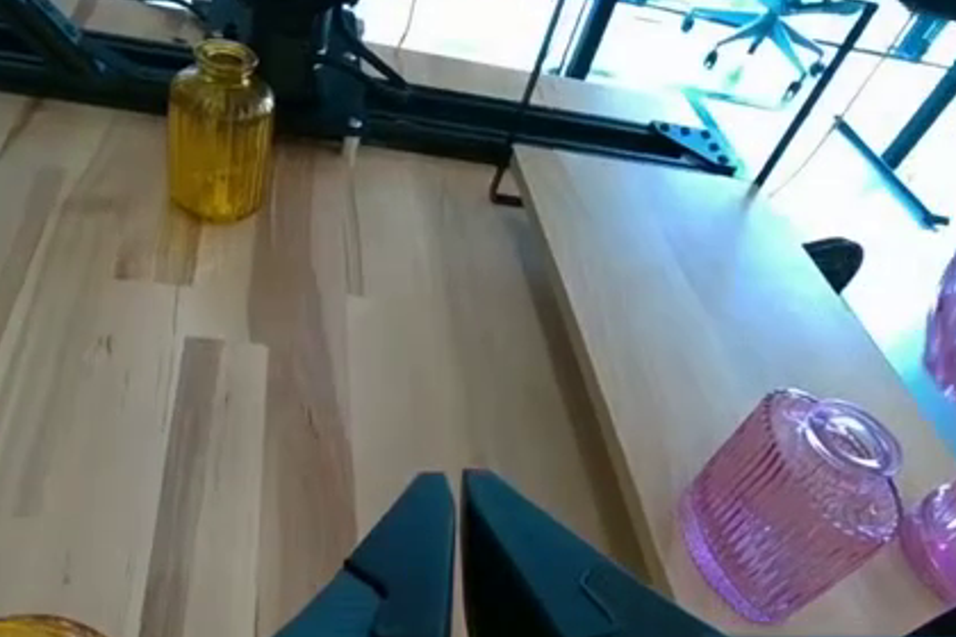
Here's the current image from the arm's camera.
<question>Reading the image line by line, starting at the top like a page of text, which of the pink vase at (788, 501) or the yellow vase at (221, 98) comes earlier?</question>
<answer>The yellow vase</answer>
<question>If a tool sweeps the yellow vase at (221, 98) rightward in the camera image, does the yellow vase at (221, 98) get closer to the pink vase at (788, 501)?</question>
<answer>Yes</answer>
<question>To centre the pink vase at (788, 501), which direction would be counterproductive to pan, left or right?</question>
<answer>Left</answer>
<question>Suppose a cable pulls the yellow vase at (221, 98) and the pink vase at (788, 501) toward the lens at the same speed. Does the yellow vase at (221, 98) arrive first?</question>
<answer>No</answer>
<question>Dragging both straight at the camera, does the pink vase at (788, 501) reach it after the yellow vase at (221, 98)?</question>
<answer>No</answer>
